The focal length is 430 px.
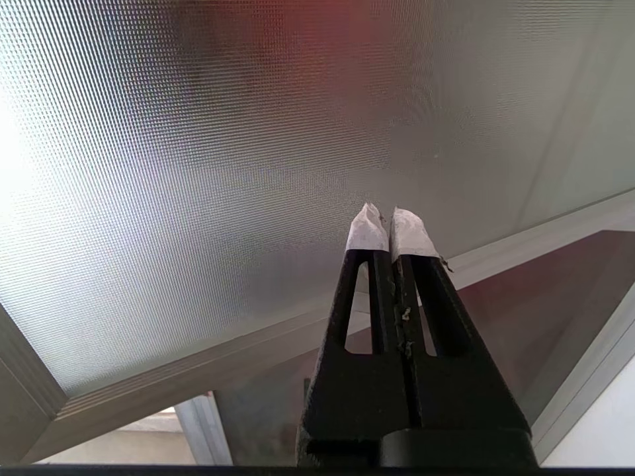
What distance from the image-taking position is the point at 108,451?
1103mm

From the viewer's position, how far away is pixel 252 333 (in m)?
0.193

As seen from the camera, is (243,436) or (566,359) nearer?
(566,359)

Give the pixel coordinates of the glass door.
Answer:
(157, 166)

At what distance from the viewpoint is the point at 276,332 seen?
7.66 inches

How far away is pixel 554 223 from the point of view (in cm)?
25.9

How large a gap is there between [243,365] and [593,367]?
22.98 inches

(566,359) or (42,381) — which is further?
(566,359)

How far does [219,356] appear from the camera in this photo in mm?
186

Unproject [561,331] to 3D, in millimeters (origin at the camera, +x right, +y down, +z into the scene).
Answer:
(310, 119, 515)

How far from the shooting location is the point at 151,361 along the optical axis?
180mm

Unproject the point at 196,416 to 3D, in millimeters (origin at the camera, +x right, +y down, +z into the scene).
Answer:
(-201, 299, 727)

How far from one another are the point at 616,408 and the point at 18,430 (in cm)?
71.5

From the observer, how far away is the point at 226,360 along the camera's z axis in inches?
7.38

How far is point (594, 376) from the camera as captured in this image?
1.924ft

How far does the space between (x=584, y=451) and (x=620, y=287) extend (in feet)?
1.194

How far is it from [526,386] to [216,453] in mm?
567
